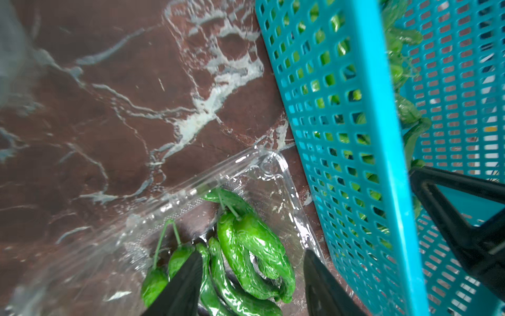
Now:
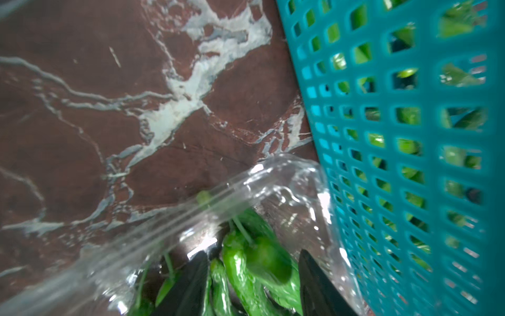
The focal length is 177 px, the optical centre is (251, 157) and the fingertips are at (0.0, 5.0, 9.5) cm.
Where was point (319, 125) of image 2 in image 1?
[298, 132]
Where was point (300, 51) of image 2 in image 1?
[283, 82]
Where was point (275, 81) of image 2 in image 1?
[266, 101]
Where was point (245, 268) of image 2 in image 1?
[235, 240]
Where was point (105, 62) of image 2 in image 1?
[155, 88]
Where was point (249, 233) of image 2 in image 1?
[237, 212]
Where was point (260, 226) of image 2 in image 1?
[246, 209]
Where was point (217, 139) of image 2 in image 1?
[225, 141]
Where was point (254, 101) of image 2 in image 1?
[251, 115]
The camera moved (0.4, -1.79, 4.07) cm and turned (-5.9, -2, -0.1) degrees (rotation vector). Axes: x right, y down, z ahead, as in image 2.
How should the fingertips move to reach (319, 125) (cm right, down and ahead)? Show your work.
Match in image 1: (298, 132)
Lens distortion: small
With the camera's turn undone = (298, 132) rotated by (5.9, 2, 0.1) degrees = (306, 113)
Shift in x = 306 - 319 = -13 px
Pixels from centre = 306 - 251 = 55 px
Depth = (focal length * move right - pixels from centre * move ahead) / shift = (177 * 0.4 - 55 * 4.07) / (-13) = (70.8 - 223.85) / (-13) = -153.05 / (-13) = 11.8 cm
Right of the camera = (x - centre x) * depth / focal length = (319 - 251) * 11.8 / 177 = 4.5 cm
Down from the camera = (y - centre y) * depth / focal length = (125 - 157) * 11.8 / 177 = -2.1 cm
From the fingertips = (right, down, depth) - fingertips = (4.5, -2.1, 11.8) - (0.0, 5.0, 9.5) = (4.5, -7.1, 2.3) cm
Is that point where the fingertips would close? no
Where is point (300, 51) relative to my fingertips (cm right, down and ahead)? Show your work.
Match in image 1: (283, 82)
Lens distortion: small
With the camera's turn undone = (283, 82) rotated by (5.9, 2, 0.1) degrees = (291, 59)
Shift in x = 291 - 300 = -9 px, too small to triangulate
Depth: about 10.1 cm
Right of the camera: about 2.8 cm
Down from the camera: about -5.7 cm
From the fingertips = (right, down, depth) - fingertips = (2.8, -5.7, 10.1) - (0.0, 5.0, 9.5) = (2.8, -10.7, 0.6) cm
Is that point where the fingertips would close? no
